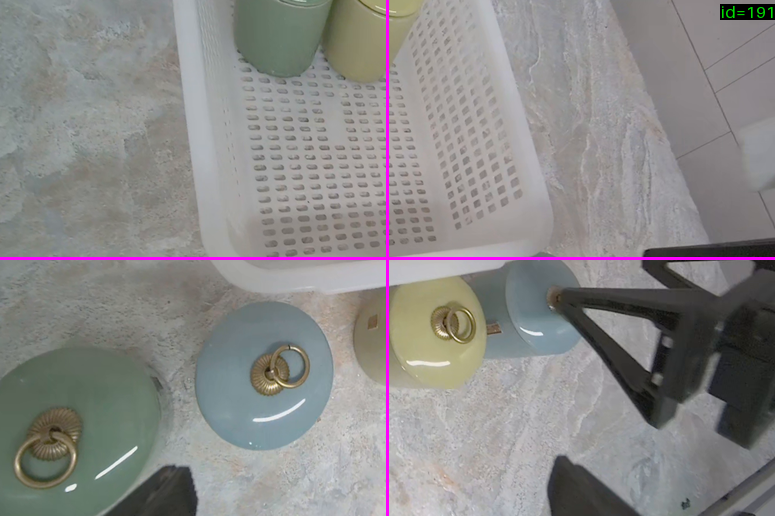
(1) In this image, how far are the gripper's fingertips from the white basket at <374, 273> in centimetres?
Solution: 16.1
